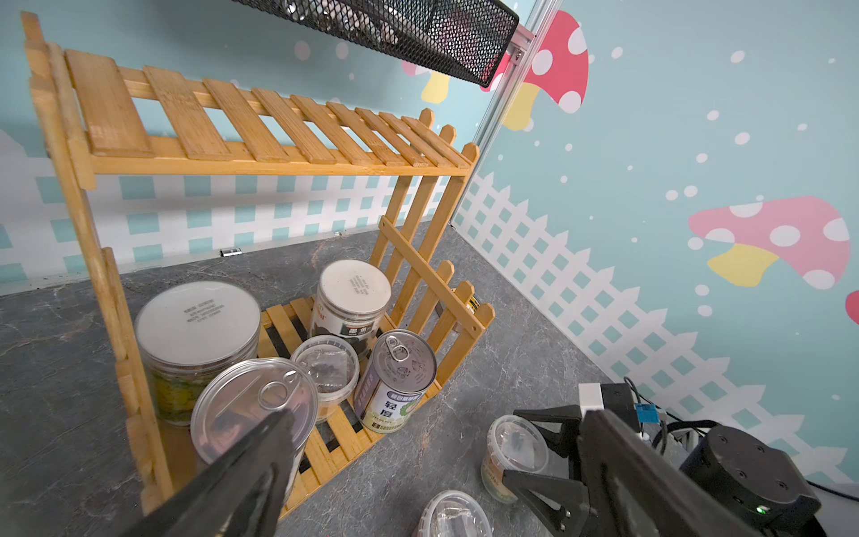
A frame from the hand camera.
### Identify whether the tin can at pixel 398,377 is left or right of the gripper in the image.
left

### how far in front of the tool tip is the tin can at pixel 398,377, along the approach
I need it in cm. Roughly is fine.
16cm

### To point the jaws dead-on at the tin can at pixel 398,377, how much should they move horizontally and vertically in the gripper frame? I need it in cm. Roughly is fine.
left 4cm and down 15cm

